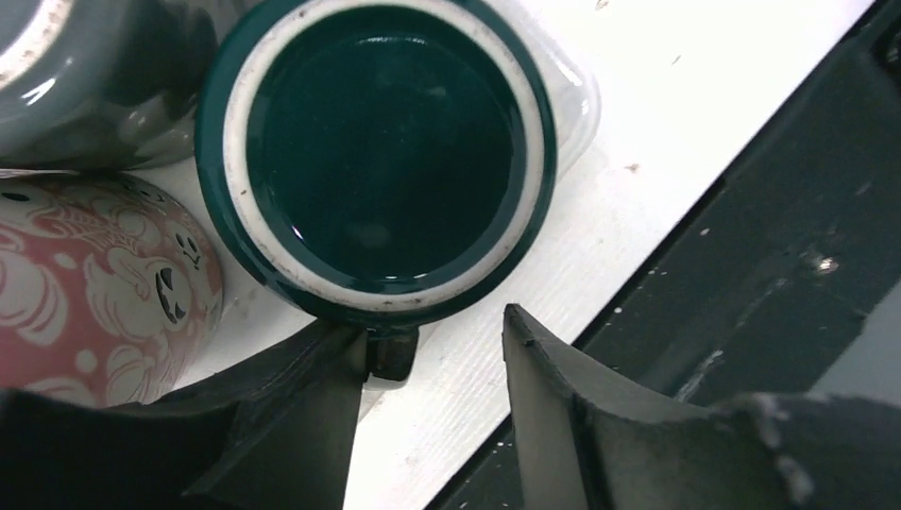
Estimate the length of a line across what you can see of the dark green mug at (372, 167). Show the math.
True size ≈ 8.3 cm
Endpoints: (199, 167), (555, 167)
Apparent size = 555 - 199 = 356 px
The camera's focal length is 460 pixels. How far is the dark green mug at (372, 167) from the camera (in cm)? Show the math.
Distance from the camera = focal length × true size / apparent size = 460 × 8.3 / 356 = 10.7 cm
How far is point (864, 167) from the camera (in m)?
0.23
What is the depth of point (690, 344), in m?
0.23
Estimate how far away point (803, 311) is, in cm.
24.5
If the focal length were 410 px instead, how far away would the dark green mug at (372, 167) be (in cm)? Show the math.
Distance from the camera = focal length × true size / apparent size = 410 × 8.3 / 356 = 9.6 cm
